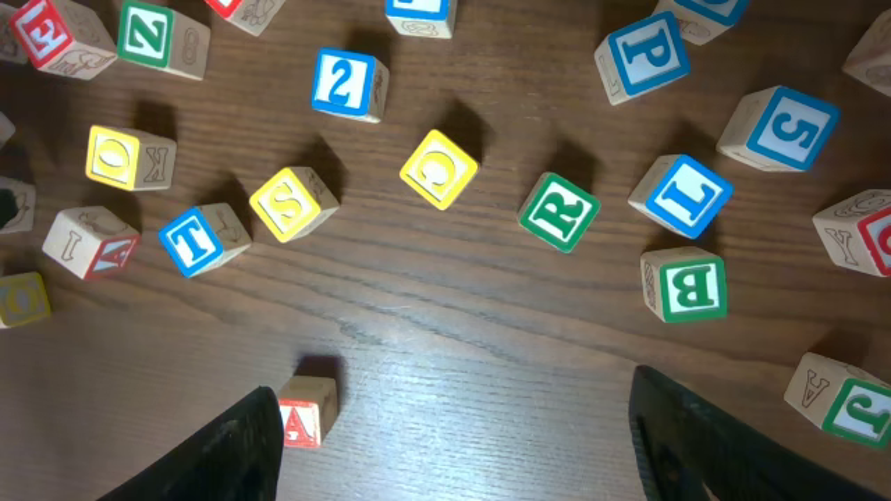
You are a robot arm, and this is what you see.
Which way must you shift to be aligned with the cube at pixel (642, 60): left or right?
Right, no doubt.
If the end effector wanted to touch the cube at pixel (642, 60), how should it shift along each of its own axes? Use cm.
Move the gripper 9.1 cm to the right, 6.4 cm up and 15.0 cm forward.
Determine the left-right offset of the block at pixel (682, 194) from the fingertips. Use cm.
11.3 cm to the right or so.
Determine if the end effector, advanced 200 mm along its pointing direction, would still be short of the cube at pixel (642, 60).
No.
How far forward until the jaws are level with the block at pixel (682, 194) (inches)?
5.2 in or so.
